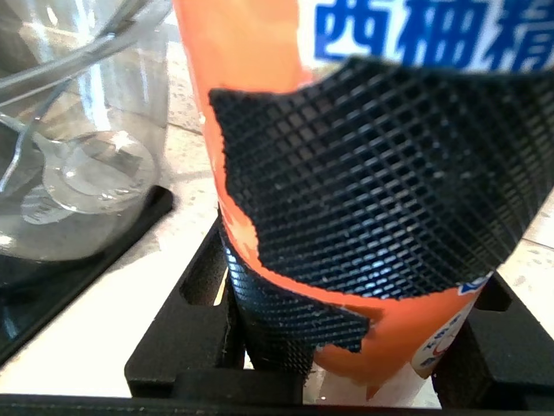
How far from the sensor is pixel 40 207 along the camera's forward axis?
0.154 m

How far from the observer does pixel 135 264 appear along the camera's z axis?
6.33 inches

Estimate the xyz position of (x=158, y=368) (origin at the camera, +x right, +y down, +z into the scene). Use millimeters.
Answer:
(-22, 31, 72)

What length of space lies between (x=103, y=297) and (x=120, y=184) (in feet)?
0.156

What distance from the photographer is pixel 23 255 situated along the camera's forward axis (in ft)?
0.486

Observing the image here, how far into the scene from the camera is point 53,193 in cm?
15.6

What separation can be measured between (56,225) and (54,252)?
1.1 centimetres

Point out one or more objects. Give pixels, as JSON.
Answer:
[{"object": "bottle", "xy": [366, 174]}]

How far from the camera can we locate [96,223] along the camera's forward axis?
16.0cm

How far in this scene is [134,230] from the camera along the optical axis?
169 mm

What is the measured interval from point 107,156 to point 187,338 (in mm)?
109

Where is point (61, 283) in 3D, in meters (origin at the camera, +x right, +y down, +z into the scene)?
(-0.086, 0.030, 0.154)

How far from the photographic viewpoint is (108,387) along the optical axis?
128 mm

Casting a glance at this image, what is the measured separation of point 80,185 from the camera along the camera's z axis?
0.521 feet

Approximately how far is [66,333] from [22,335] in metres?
0.015
